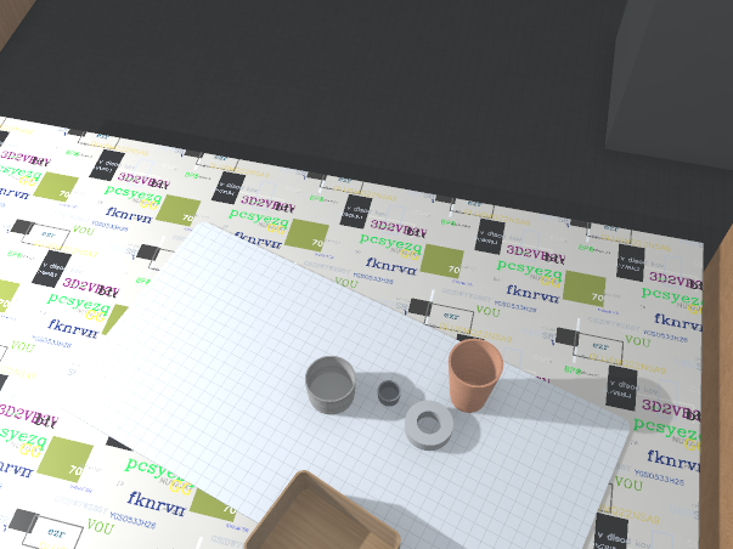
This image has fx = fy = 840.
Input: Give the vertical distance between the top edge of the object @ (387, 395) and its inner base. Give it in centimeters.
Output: 1.6
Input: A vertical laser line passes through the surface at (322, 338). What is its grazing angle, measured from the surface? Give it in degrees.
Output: 90
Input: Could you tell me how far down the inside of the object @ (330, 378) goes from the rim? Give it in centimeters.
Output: 4.1
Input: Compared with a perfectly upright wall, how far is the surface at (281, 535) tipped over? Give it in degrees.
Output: 90
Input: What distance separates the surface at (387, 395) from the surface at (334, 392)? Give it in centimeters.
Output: 7.0
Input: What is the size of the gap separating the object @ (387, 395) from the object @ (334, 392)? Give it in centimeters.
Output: 3.0
